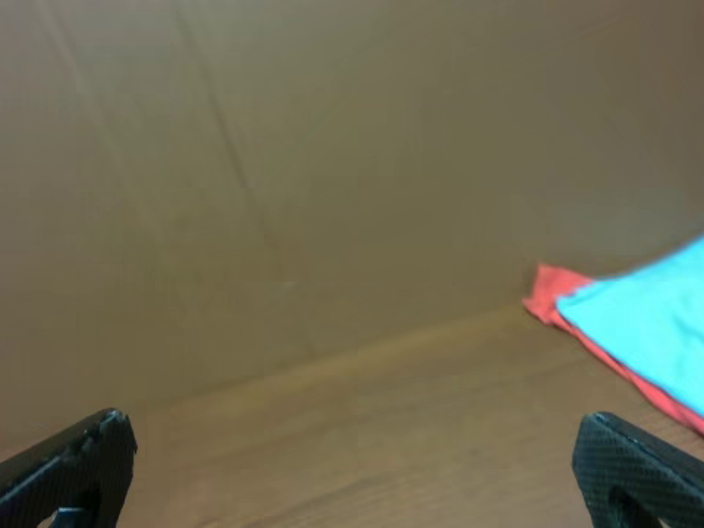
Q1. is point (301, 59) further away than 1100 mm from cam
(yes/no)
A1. no

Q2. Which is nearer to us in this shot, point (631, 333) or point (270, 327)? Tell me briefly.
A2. Point (631, 333), I think.

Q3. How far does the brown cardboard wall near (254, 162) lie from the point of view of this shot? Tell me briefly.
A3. Roughly 602 mm.

